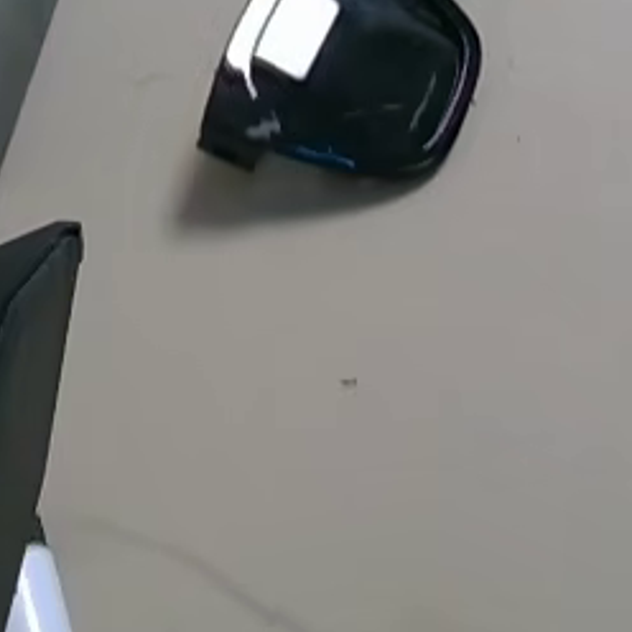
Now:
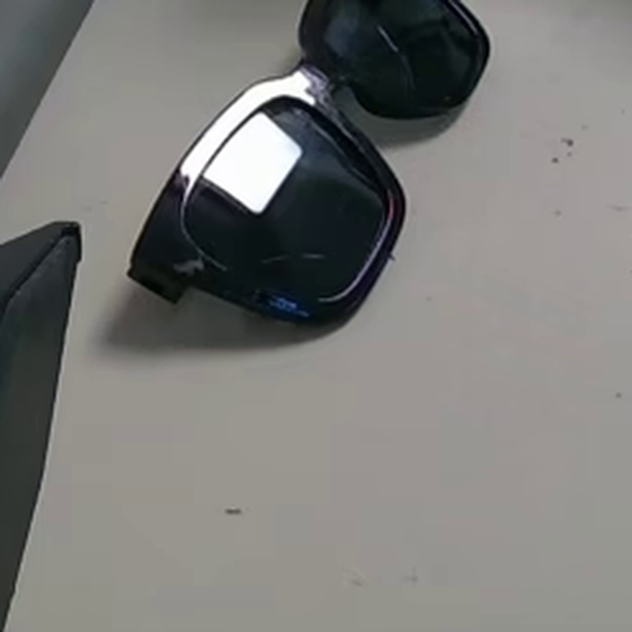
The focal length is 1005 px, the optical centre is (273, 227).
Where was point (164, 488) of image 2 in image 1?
[265, 366]
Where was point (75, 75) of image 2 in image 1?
out of view
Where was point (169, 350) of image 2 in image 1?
[247, 223]
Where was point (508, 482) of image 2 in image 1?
[630, 325]
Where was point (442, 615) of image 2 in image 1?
[580, 467]
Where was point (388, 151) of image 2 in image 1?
out of view
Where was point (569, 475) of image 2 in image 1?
out of view
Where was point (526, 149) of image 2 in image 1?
out of view
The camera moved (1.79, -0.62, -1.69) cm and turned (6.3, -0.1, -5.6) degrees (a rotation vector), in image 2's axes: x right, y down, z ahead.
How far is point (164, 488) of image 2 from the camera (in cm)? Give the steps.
Match in image 1: (265, 366)
Lens distortion: small
With the camera's turn undone = (265, 366) rotated by (-6.3, 0.1, 5.6) degrees = (247, 479)
Disparity in x = 247 − 164 = 83 px
Pixels from centre = 247 − 273 = -26 px
Depth = (focal length × move right − pixels from centre × move ahead) / disparity = (1005 × 1.79 − (-26) × (-1.69)) / 83 = (1798.95 − 43.94) / 83 = 1755.01 / 83 = 21.1 cm
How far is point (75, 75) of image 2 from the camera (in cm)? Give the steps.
Match in image 1: out of view, so can't triangulate
Depth by eye ≈ 31.0 cm
